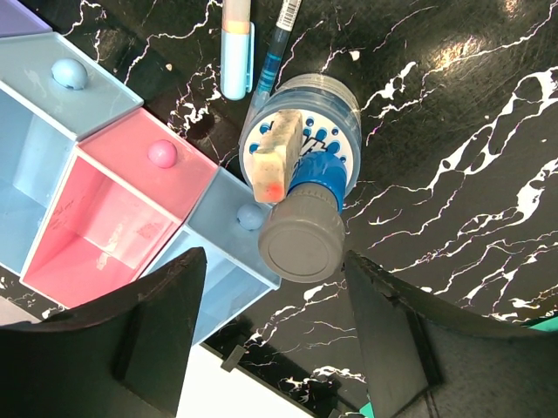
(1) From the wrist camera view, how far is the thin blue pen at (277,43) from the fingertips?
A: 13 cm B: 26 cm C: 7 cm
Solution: A: 13 cm
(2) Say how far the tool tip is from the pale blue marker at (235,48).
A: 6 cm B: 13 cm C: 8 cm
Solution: B: 13 cm
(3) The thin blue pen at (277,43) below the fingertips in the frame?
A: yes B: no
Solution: B: no
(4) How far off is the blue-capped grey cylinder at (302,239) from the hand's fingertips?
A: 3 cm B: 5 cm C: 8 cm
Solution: A: 3 cm
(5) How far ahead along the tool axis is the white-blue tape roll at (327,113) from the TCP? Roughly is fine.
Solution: 6 cm.
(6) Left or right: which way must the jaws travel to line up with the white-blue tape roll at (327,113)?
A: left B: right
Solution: B: right
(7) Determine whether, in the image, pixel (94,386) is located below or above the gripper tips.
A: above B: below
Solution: B: below
